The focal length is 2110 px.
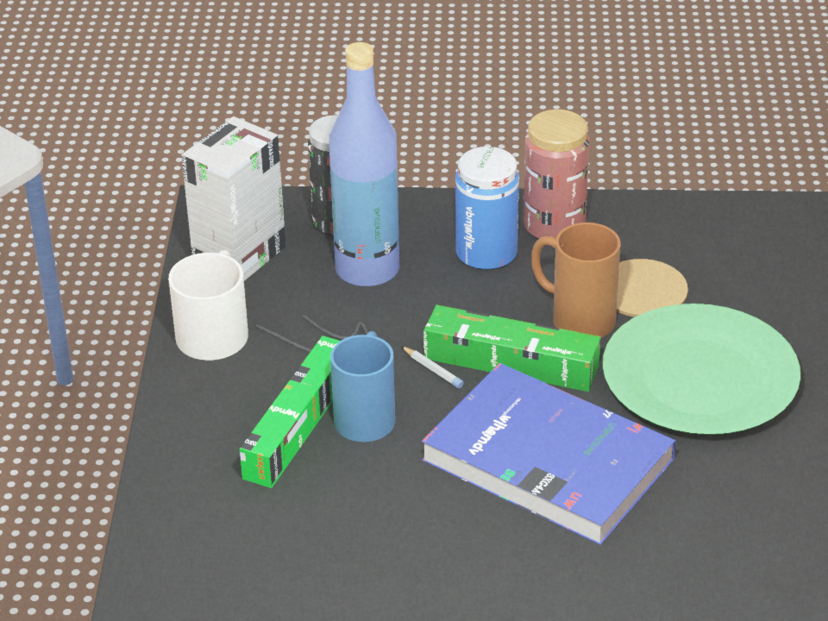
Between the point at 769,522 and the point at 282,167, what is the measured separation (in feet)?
6.53

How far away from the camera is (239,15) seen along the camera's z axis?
440.8cm

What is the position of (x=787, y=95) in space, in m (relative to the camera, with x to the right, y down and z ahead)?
(0.733, -0.423, 4.151)

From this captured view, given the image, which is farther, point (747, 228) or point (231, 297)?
point (747, 228)

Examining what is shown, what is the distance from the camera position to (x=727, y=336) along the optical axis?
2.37 meters

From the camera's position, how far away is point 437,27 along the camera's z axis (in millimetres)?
4361

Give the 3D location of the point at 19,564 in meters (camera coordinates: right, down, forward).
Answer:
(-0.600, 0.386, 3.216)

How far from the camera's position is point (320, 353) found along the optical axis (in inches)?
90.72

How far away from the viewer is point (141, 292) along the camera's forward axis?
371.2 cm

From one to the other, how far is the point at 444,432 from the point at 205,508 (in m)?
0.26

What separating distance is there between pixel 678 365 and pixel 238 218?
525 millimetres

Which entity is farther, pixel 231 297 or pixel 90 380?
pixel 90 380

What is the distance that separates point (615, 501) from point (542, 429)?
0.13 meters

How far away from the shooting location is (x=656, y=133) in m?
4.06

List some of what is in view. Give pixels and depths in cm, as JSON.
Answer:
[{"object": "mug", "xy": [209, 305], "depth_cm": 231.7}]

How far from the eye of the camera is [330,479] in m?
2.22

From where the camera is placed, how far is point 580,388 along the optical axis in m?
2.32

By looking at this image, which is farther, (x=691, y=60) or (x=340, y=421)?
(x=691, y=60)
